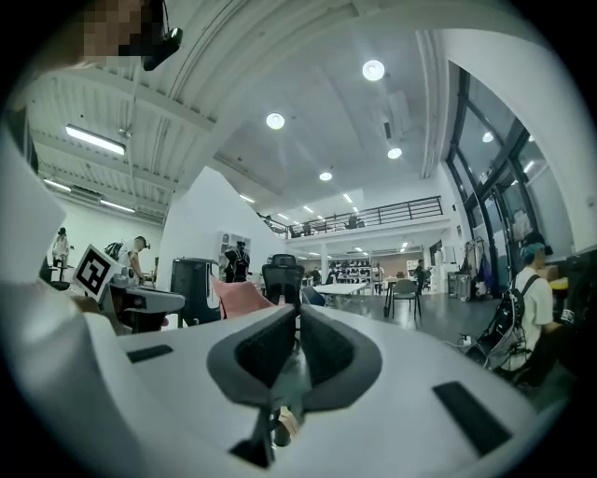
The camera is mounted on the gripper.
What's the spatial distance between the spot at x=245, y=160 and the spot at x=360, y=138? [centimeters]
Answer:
around 483.5 cm
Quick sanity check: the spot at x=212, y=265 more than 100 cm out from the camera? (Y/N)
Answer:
Y
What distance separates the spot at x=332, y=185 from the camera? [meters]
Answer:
around 6.612 m
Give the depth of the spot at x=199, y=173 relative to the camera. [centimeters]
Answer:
around 180.5 cm
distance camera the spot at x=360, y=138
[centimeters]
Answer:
around 427.2 cm
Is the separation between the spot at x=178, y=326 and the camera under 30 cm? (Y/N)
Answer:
N
